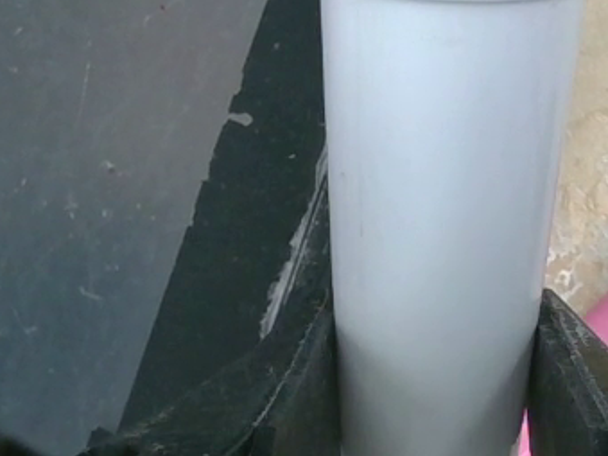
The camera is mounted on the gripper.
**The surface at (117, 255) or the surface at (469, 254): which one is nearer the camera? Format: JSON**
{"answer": "surface at (469, 254)"}

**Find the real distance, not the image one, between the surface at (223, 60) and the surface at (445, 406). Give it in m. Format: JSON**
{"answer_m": 0.250}

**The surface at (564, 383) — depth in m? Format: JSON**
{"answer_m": 0.104}

